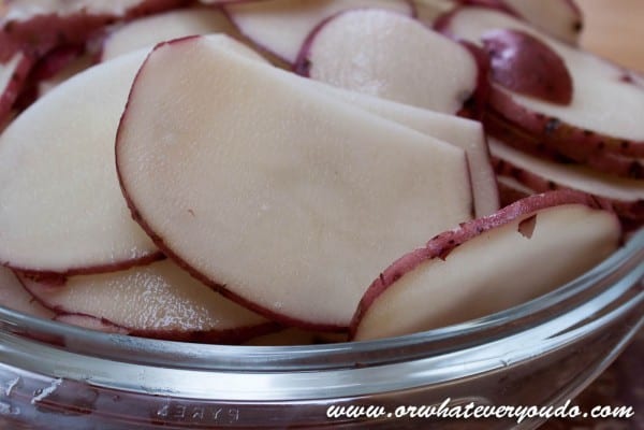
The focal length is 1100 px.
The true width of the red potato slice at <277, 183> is 3.6 cm.
